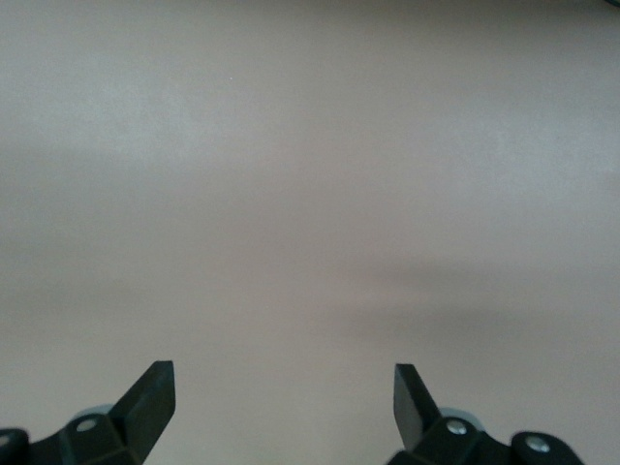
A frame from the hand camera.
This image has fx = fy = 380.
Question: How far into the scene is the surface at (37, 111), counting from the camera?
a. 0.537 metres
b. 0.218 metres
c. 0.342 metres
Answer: a

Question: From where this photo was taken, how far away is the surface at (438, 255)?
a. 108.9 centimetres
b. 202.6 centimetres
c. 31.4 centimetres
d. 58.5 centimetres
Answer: d

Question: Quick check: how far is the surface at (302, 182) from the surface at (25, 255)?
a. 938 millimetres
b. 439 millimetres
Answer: b

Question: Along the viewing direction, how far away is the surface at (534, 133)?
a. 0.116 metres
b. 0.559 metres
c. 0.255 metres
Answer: b

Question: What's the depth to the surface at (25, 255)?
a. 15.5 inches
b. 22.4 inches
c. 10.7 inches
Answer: b

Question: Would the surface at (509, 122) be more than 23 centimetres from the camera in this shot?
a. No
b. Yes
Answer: b

